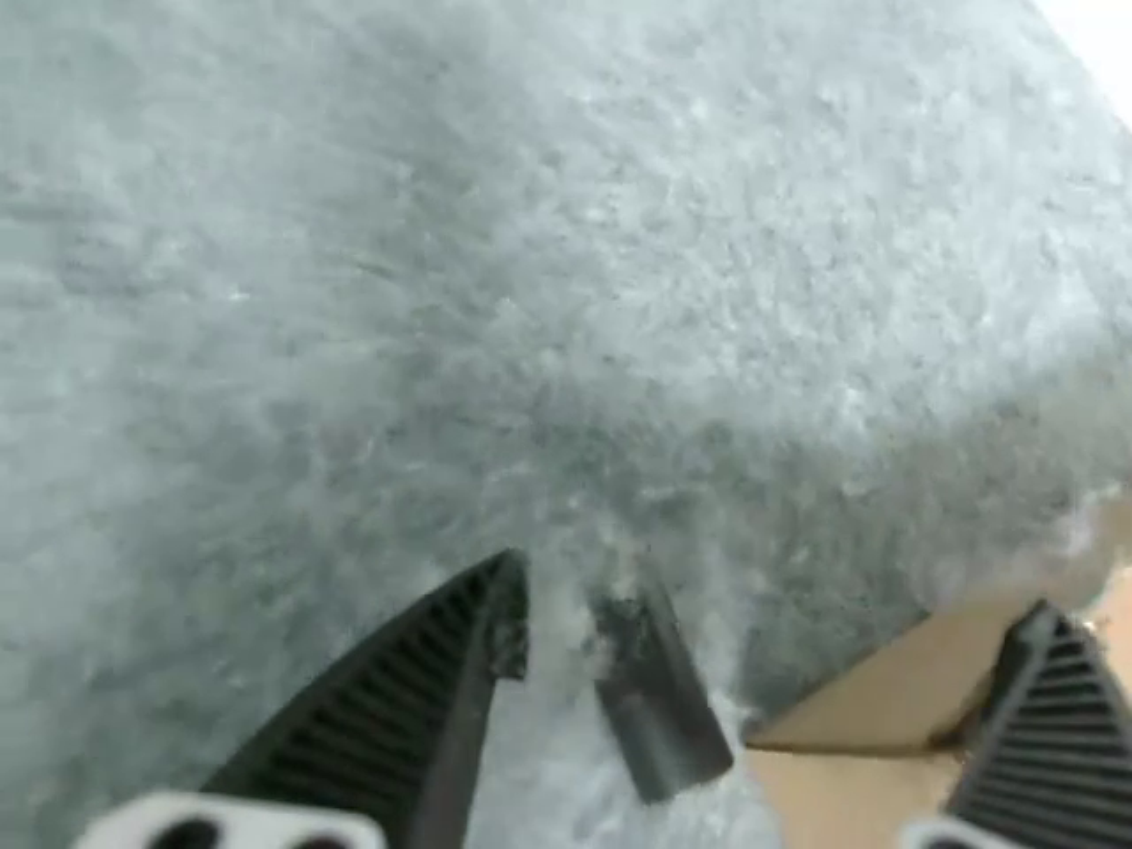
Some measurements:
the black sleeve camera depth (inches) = 5
